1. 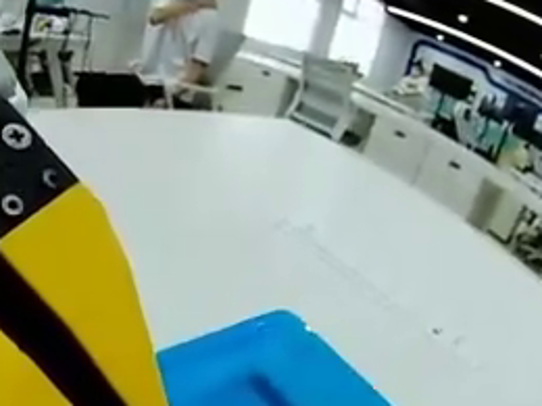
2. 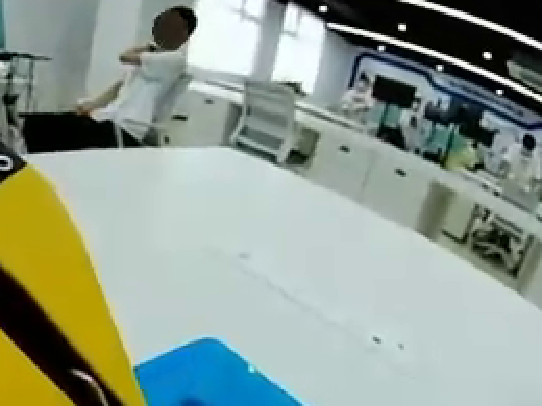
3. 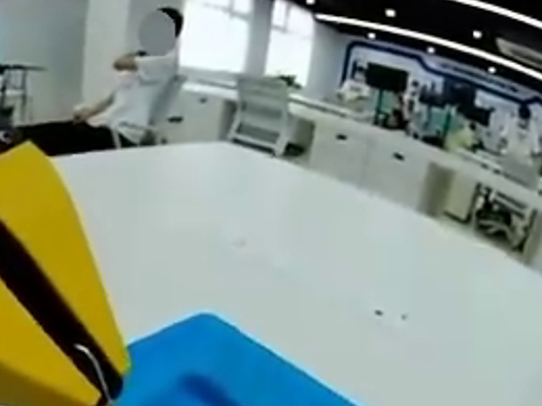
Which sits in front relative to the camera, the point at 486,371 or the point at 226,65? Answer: the point at 486,371
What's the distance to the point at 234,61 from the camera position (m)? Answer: 5.354 m
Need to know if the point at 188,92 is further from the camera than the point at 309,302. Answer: yes
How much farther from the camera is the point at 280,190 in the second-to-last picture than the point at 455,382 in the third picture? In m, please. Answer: 0.544 m
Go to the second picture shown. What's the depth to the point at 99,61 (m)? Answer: 3.605 m
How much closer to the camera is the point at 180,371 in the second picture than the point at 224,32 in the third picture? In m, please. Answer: 4.849 m
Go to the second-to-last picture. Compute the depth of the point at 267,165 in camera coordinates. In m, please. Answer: 1.127 m
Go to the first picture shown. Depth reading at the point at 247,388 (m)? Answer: 0.273 m
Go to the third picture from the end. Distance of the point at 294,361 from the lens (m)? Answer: 0.274 m
